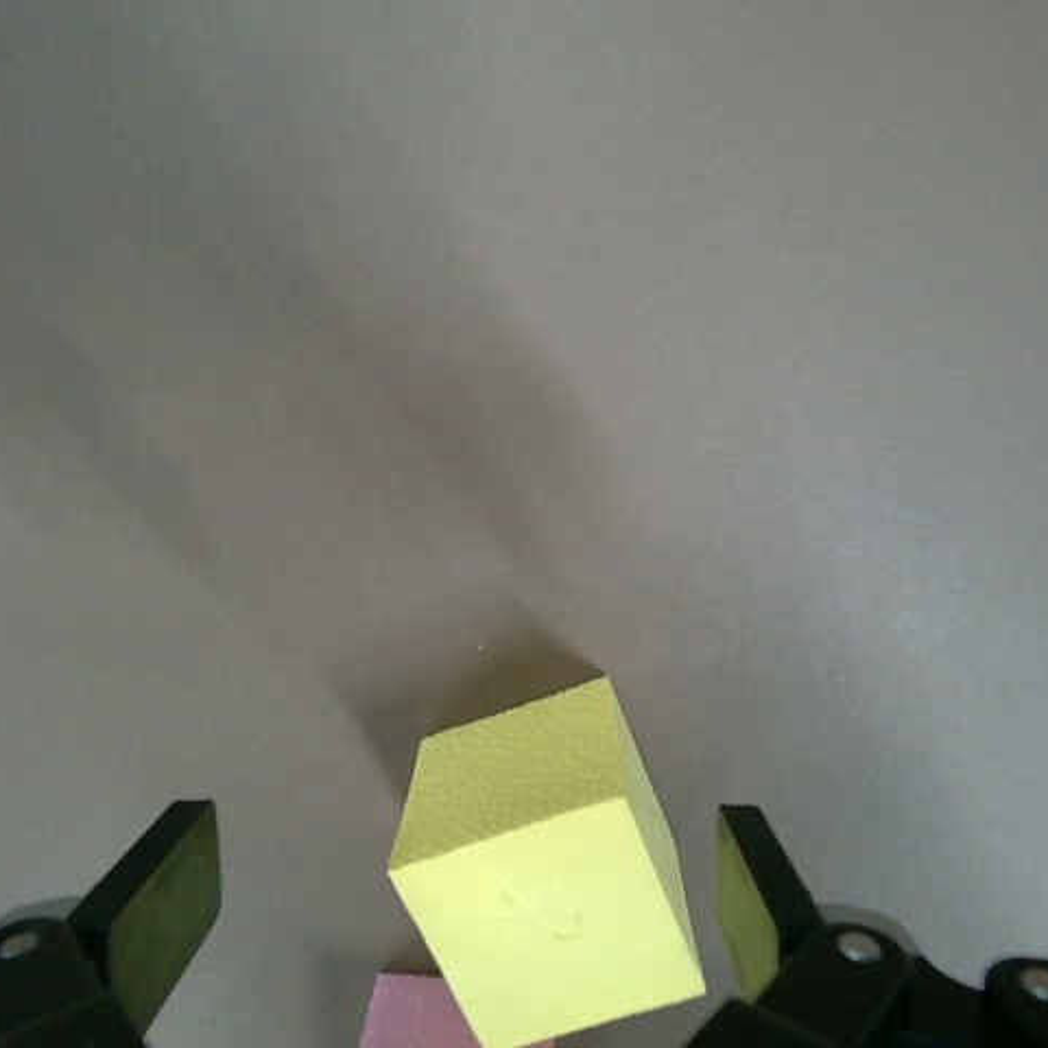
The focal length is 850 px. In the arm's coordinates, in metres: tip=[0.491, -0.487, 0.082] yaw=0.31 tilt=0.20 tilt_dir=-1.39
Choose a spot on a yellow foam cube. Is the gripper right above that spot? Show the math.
Yellow foam cube: pixel (536, 861)
Spot straight below the gripper: (491, 663)
Gap right in the picture ≈ 0.013 m
Gap up in the picture ≈ -0.024 m
Picture right, in the arm's axes = (cos(yaw), sin(yaw)) = (cos(0.31), sin(0.31)) = (0.952, 0.305)
Picture up, in the arm's axes = (-sin(yaw), cos(yaw)) = (-0.305, 0.952)
Move = gap right × picture right + gap up × picture up = 0.013 × (0.952, 0.305) + (-0.024) × (-0.305, 0.952) = (0.020, -0.019) m
Goal = tip + move = (0.491, -0.487) + (0.020, -0.019) = (0.511, -0.506) m
Distance to move = √(0.020² + (-0.019)²) = 0.028 m
Lined up (within 0.02 m)? 0.028 ≥ 0.02, so no
